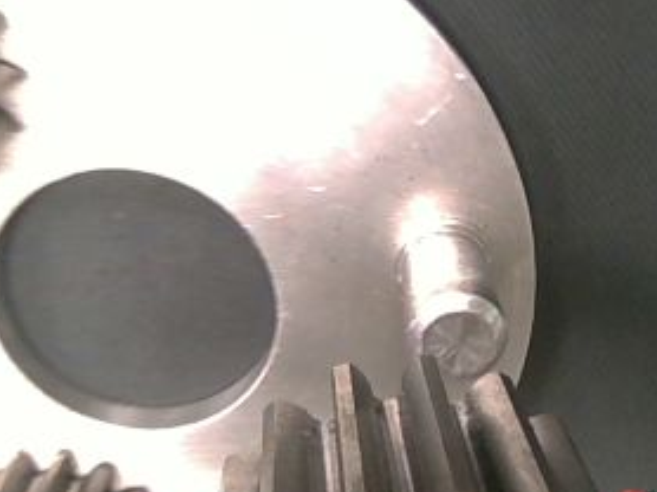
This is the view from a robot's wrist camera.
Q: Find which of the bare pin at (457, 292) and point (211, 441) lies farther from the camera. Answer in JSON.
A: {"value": "point (211, 441)"}
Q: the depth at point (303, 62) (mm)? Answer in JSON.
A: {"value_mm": 141}
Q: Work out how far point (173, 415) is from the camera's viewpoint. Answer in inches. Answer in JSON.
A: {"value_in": 6.7}
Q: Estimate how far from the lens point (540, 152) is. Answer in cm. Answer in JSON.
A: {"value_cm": 15.0}
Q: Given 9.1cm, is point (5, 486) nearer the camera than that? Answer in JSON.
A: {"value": false}
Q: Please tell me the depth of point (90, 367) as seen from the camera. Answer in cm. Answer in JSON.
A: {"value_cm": 17.0}
